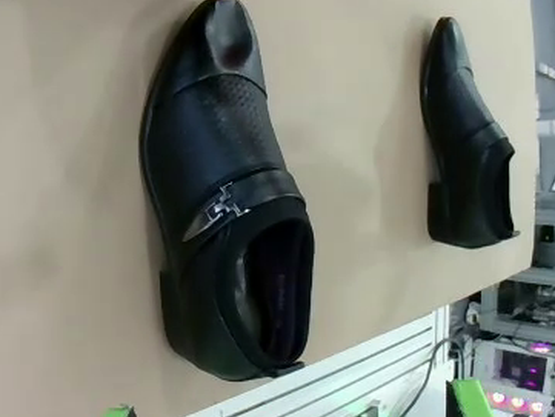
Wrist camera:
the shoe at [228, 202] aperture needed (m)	0.10
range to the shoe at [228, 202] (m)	0.35
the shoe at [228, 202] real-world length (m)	0.26
